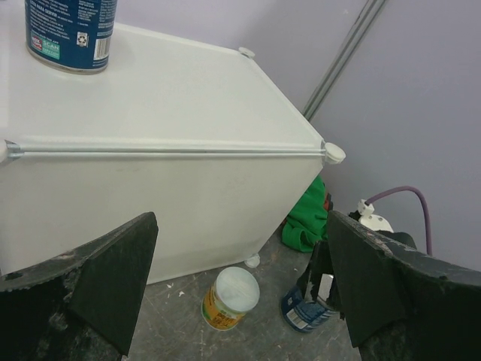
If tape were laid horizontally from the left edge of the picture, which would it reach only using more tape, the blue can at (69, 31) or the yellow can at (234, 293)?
The yellow can.
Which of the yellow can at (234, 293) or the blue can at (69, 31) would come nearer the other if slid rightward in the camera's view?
The blue can.
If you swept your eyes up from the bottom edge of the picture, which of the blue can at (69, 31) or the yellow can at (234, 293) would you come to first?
The yellow can.
